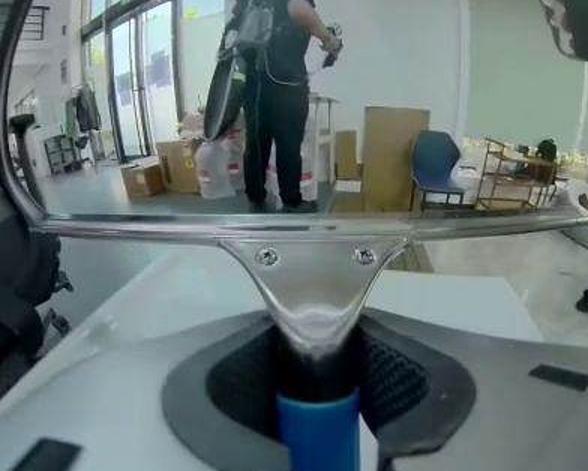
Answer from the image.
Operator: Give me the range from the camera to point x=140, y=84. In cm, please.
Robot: 254.9
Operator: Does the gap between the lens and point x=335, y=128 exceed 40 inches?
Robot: yes
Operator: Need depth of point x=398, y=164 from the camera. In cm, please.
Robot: 193.7
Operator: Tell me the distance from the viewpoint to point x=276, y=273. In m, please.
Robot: 0.097
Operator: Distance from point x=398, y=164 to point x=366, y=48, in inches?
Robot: 44.6
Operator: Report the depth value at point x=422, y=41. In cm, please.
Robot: 136.6
